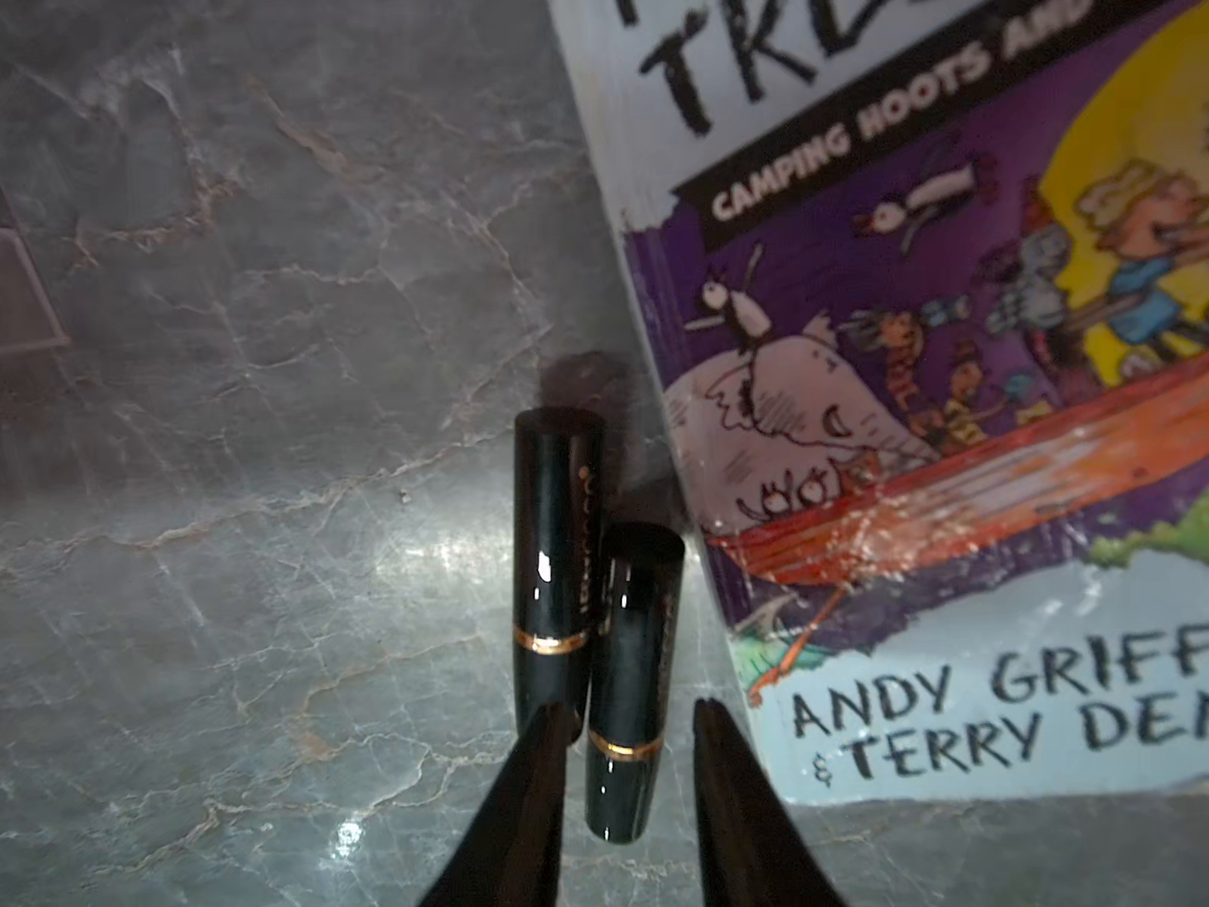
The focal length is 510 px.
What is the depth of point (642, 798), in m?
0.133
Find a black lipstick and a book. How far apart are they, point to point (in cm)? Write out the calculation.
Black lipstick: pixel (643, 549), depth ~ 11.6 cm
Book: pixel (986, 234), depth ~ 8.0 cm
Gap across the image ~ 7.5 cm
Depth gap = 11.6 - 8.0 = 3.6 cm
Total distance = sqrt(gap across the image**2 + depth gap**2) = sqrt(7.5**2 + 3.6**2) = 8.3 cm
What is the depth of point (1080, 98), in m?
0.073
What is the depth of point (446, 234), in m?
0.110
